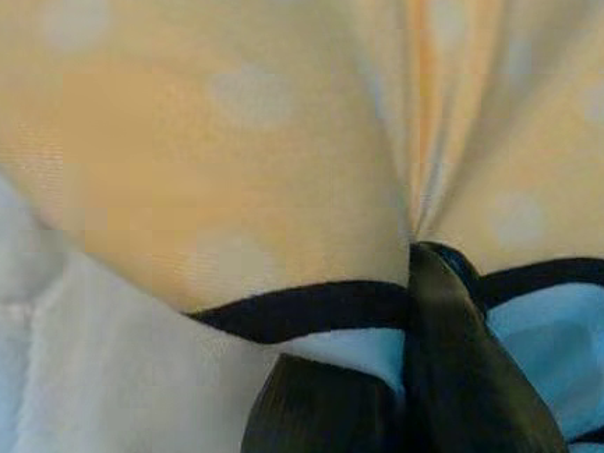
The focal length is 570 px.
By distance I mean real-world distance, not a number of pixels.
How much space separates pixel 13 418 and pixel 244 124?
2.60 inches

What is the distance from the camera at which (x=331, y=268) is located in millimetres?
62

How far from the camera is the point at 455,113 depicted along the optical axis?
9.2cm

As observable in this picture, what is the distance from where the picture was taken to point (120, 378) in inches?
3.55

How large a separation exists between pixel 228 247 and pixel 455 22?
58 millimetres

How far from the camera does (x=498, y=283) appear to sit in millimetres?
94

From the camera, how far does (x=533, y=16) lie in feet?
0.32

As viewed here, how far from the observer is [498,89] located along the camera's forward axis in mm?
95

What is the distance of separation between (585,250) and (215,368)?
0.214ft

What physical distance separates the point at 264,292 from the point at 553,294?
0.06m

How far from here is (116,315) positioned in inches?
3.44

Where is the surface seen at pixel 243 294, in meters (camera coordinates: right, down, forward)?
(-0.006, 0.008, 0.062)

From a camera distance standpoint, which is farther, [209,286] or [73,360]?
[73,360]

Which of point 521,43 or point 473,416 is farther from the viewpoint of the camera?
point 521,43

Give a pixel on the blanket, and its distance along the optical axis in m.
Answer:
(304, 105), 0.067 m

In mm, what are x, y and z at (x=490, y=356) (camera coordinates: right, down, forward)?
(21, 14, 61)

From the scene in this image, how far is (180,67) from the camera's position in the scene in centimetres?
6.4
